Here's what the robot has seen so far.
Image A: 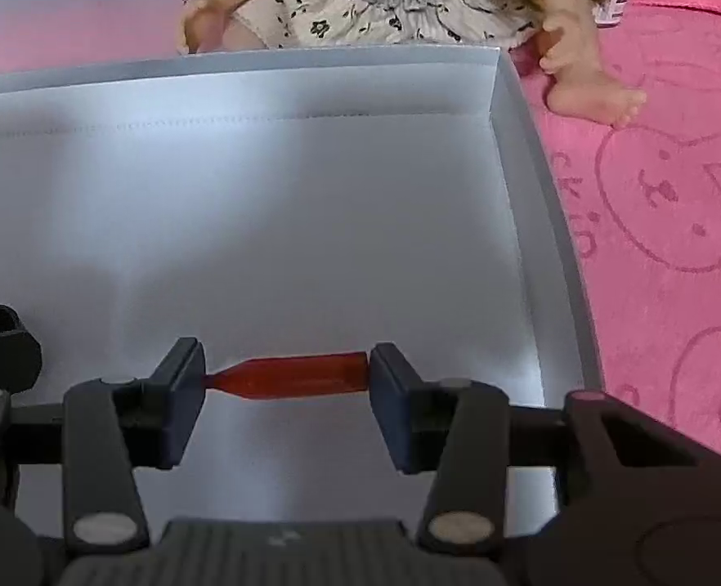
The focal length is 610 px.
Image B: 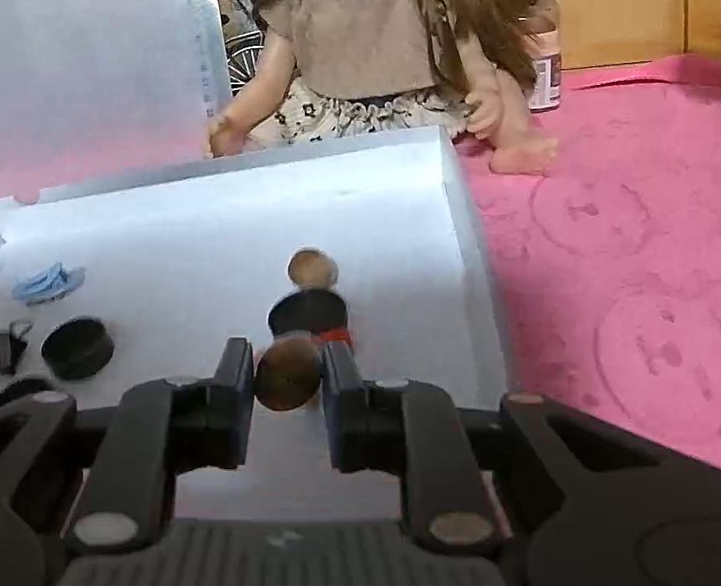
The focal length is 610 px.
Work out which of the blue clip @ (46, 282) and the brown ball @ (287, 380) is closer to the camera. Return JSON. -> {"value": "brown ball"}
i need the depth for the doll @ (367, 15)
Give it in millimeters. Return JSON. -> {"value_mm": 330}
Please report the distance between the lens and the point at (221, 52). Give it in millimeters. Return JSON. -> {"value_mm": 368}
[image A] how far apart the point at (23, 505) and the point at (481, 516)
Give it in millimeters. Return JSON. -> {"value_mm": 147}
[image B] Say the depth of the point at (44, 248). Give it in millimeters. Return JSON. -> {"value_mm": 344}
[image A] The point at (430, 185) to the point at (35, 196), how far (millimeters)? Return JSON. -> {"value_mm": 163}
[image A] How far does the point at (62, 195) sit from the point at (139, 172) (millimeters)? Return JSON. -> {"value_mm": 35}
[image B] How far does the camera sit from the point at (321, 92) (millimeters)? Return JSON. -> {"value_mm": 377}
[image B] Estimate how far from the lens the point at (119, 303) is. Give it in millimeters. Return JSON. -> {"value_mm": 291}
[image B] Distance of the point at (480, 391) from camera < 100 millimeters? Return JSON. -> {"value": false}
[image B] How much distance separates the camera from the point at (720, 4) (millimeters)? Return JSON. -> {"value_mm": 370}
